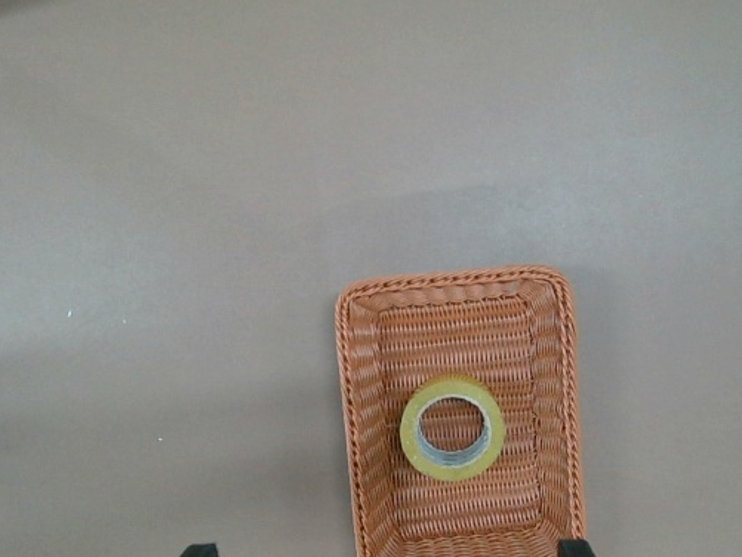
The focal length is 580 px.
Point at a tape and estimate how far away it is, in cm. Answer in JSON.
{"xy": [445, 465], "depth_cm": 61.9}
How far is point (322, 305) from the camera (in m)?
0.656
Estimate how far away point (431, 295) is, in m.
0.628
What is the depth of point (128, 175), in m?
0.651
